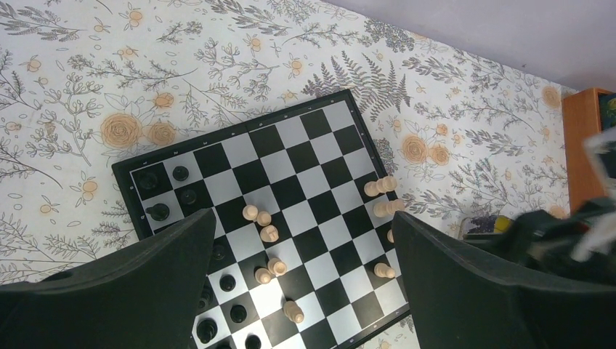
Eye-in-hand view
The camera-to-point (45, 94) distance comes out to 12.5 in.
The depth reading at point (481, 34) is 17.8 in.
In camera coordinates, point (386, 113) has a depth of 16.7 in.
